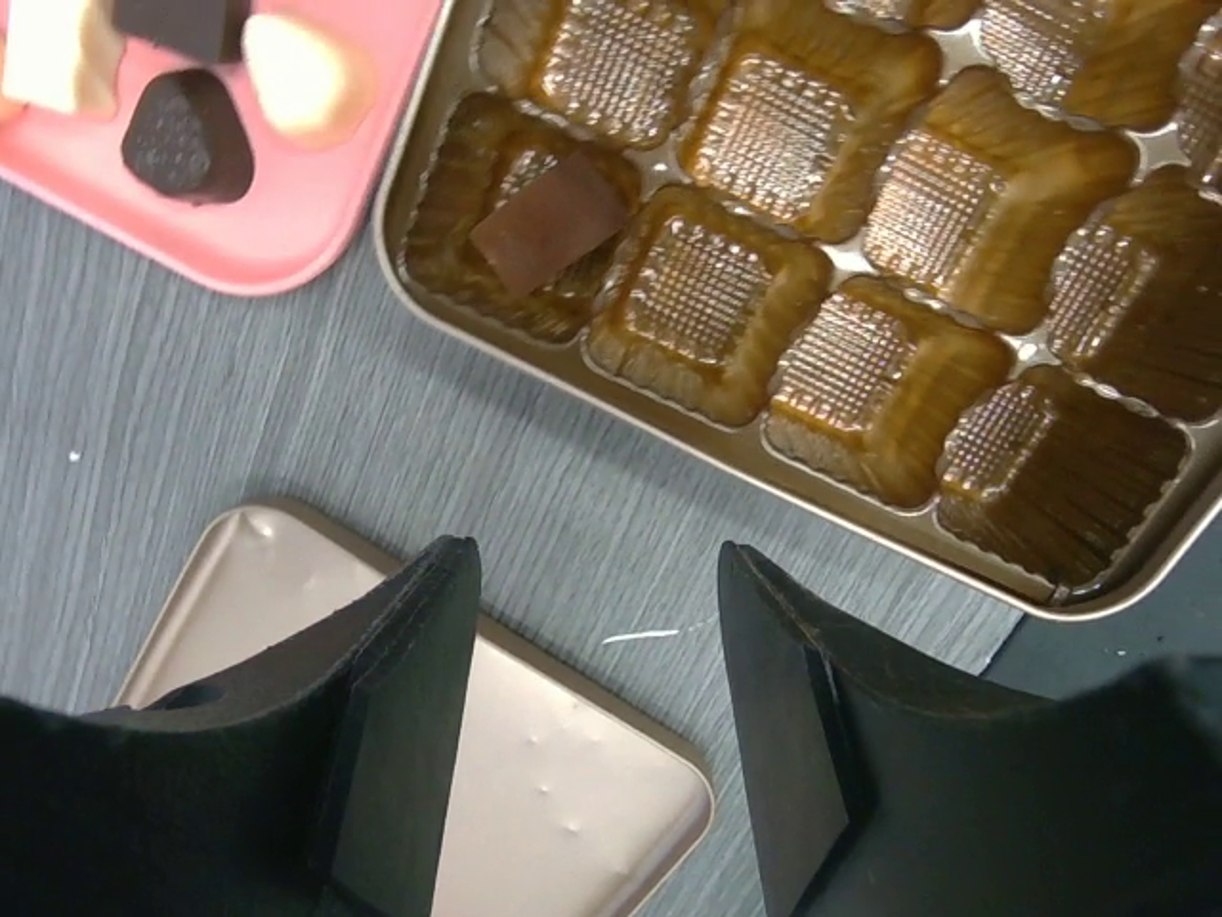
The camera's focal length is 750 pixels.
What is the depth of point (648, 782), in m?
0.251
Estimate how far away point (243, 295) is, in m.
0.199
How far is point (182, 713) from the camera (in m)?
0.063
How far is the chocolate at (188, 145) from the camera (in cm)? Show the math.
True size ≈ 3.1 cm
Edges: (188, 71), (188, 201)
Size in pixels = 201 - 71 = 130 px
Depth = focal length × true size / size in pixels = 750 × 3.1 / 130 = 17.9 cm
